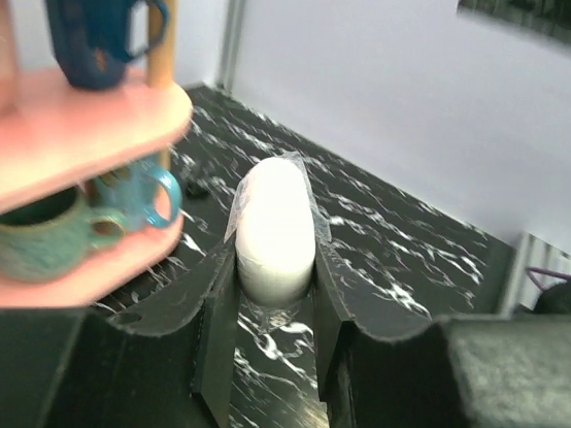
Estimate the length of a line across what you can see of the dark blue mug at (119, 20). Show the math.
Real size ≈ 11.2 cm
Edge pixels: (50, 33), (168, 12)
Size in the image = sqrt((168 - 50)^2 + (33 - 12)^2) = 120 px
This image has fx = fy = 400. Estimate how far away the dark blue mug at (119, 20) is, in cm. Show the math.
Distance = focal length * real size / size in the image = 400 * 11.2 / 120 = 37.3 cm
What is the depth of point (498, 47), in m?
0.648
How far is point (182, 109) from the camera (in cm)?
43.7
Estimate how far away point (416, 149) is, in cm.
79.5
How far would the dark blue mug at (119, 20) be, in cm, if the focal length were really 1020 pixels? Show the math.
Distance = focal length * real size / size in the image = 1020 * 11.2 / 120 = 95.2 cm
